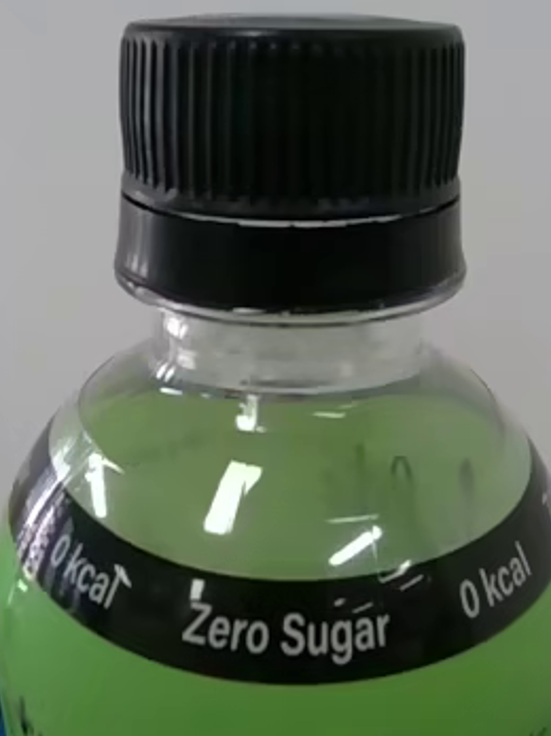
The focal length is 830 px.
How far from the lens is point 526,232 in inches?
11.35

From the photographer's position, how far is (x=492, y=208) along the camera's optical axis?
0.292 m

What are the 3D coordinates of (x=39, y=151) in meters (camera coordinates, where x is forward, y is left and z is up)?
(0.389, 0.112, 0.102)

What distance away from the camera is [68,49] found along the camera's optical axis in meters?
0.366

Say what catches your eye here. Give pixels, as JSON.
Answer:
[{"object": "bottle", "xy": [285, 639]}]

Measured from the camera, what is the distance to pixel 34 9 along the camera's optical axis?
1.204ft

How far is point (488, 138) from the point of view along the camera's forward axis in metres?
0.287

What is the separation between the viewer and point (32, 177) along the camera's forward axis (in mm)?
394

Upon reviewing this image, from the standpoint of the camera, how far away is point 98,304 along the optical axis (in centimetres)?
39.6

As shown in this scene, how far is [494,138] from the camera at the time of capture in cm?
28.6

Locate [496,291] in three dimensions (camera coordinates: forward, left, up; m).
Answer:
(0.299, -0.080, 0.028)
